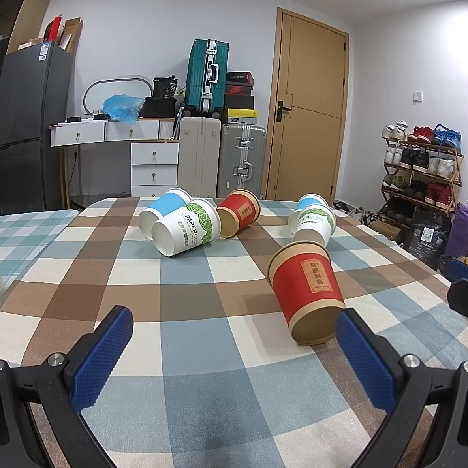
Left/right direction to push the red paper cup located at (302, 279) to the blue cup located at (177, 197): left.
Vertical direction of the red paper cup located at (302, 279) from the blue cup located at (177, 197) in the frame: down
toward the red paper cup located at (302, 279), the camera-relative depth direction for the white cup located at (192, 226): closer
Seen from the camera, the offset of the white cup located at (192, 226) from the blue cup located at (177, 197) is 3.9 cm to the right, 5.2 cm down and 6.8 cm back.
